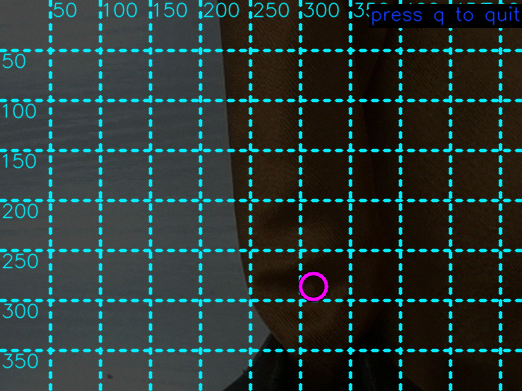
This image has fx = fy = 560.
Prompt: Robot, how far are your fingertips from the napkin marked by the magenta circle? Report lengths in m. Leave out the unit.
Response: 0.028

